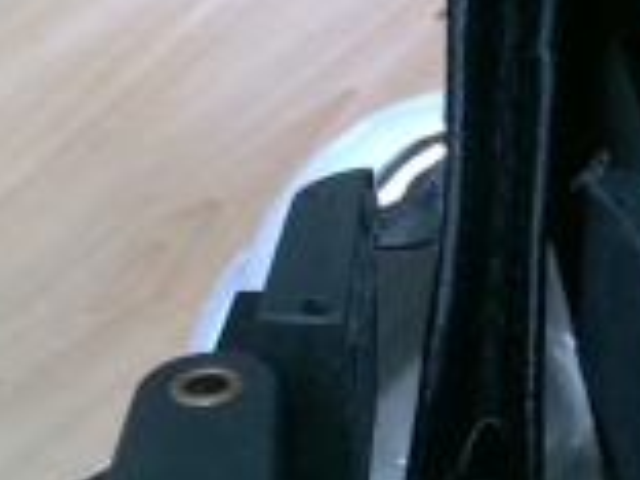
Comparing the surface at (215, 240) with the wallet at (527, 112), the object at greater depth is the surface at (215, 240).
